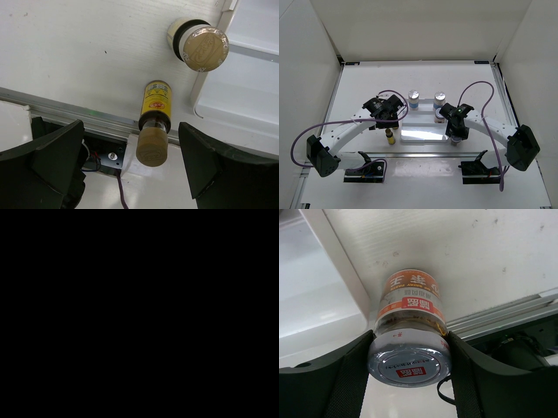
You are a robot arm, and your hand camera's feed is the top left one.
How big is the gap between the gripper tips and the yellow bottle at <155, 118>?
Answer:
Around 41 mm to the yellow bottle at <155, 118>.
